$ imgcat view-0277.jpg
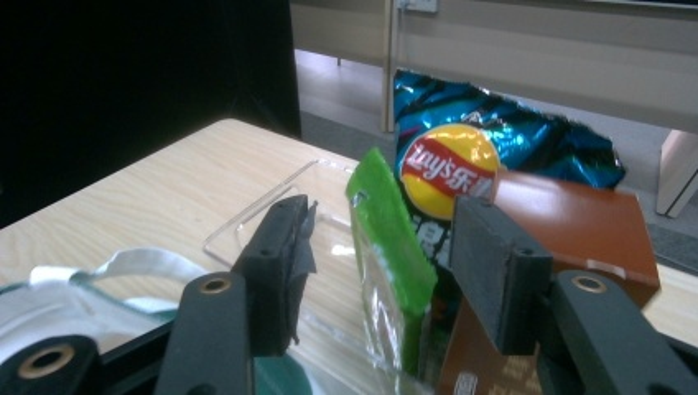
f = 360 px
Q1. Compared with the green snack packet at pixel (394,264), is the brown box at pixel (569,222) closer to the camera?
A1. yes

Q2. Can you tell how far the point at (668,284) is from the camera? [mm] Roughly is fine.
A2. 336

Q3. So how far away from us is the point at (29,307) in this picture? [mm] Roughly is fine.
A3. 210

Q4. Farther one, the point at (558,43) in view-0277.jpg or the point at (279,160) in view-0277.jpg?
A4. point at (558,43) in view-0277.jpg

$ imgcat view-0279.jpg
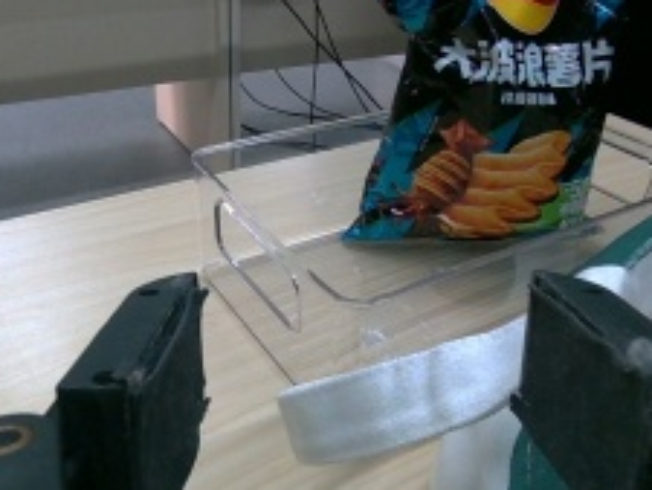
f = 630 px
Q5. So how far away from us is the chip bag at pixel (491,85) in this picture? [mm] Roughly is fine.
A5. 333

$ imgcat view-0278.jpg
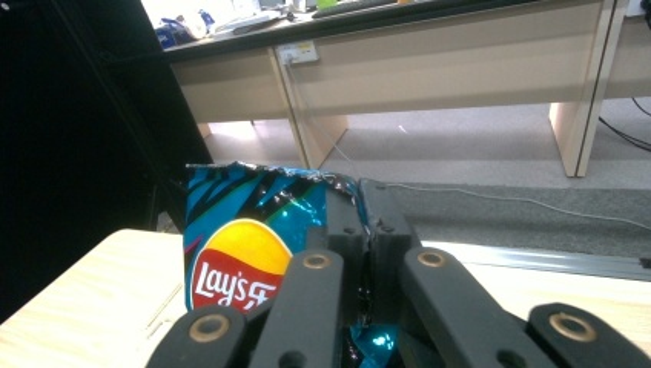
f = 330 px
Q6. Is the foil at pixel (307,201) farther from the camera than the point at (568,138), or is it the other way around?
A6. point at (568,138)

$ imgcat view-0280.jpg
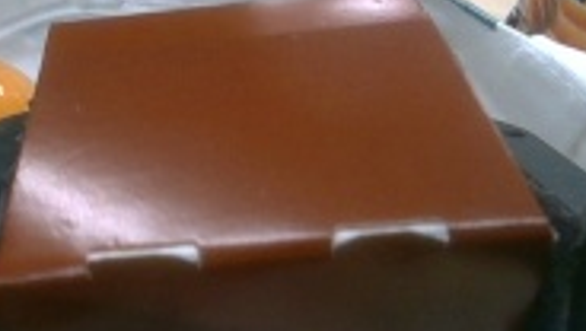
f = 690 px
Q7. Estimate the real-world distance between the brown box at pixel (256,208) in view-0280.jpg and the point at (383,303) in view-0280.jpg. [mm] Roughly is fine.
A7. 17

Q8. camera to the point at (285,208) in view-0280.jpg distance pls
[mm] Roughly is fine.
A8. 72

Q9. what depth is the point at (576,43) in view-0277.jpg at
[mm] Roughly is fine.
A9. 1194

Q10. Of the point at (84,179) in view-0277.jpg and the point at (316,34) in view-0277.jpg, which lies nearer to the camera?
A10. point at (84,179) in view-0277.jpg

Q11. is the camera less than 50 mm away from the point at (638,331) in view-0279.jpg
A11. no

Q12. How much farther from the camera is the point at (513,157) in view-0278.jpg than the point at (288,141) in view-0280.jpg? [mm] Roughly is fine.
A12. 1480

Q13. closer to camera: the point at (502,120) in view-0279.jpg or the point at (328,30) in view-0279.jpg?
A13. point at (502,120) in view-0279.jpg

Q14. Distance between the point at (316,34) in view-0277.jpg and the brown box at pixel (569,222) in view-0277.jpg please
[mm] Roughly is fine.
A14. 1840

